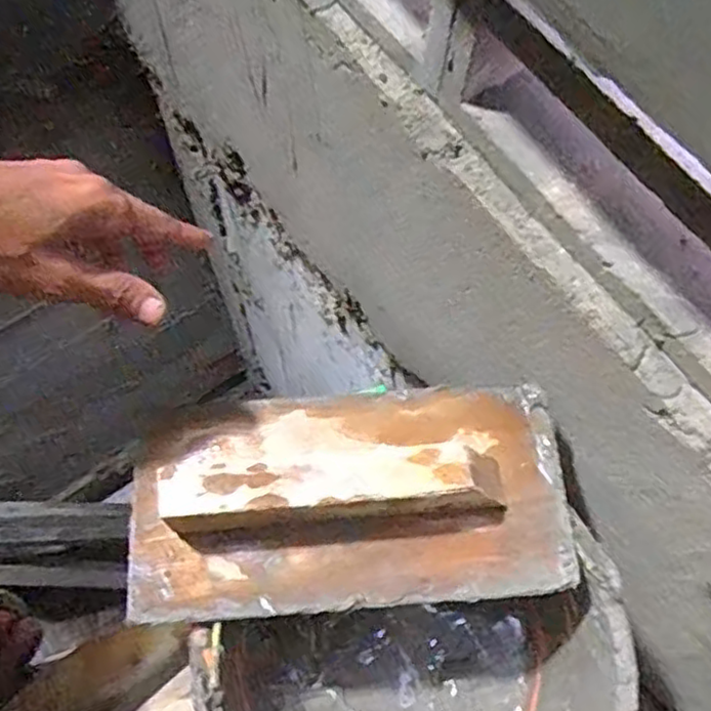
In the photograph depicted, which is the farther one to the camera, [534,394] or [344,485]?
[534,394]

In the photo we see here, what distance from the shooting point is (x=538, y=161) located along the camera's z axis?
462mm

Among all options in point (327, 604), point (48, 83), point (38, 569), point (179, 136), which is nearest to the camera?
point (327, 604)

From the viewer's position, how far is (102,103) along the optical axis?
1115 millimetres

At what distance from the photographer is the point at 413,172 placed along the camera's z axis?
57.5 cm

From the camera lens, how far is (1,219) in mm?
351

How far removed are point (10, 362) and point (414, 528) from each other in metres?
0.279

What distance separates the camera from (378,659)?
0.605 m

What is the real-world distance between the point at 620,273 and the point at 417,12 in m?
0.241

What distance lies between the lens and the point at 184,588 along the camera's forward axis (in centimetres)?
47.6

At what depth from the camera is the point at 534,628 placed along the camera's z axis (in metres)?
0.622

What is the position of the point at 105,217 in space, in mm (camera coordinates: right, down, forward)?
(-135, -74, 388)

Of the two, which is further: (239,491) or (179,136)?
(179,136)

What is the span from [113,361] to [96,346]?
1.8cm

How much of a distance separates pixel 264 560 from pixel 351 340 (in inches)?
25.75

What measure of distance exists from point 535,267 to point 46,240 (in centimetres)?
30.2

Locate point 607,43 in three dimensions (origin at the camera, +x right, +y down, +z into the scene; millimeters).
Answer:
(163, -202, 466)

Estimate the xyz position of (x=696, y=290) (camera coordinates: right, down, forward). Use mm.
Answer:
(212, -40, 448)

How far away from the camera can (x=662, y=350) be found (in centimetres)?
44.8

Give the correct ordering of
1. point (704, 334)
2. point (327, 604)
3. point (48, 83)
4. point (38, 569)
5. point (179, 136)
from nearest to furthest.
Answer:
point (704, 334), point (327, 604), point (38, 569), point (48, 83), point (179, 136)

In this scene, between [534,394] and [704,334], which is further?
[534,394]

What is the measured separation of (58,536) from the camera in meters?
0.507

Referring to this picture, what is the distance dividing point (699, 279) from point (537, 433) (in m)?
0.159
